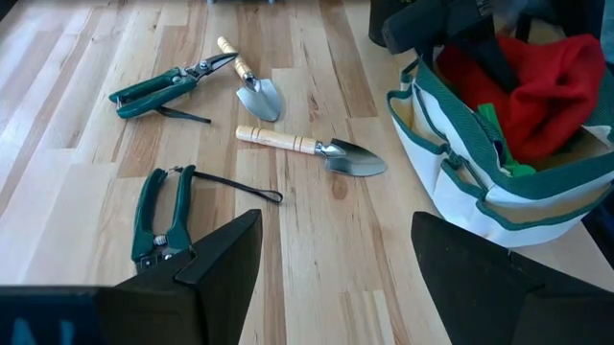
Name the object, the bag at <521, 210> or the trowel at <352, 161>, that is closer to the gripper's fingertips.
the bag

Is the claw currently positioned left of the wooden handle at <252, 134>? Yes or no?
no

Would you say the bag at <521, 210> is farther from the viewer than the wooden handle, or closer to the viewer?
closer

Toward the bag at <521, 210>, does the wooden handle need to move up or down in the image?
down

